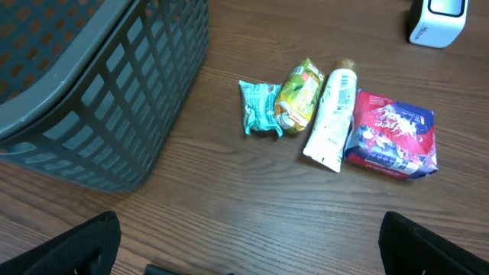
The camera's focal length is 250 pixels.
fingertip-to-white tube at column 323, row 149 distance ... 0.336 m
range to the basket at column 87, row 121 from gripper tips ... 0.171 m
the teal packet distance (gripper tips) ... 0.378 m
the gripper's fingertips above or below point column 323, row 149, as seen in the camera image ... below
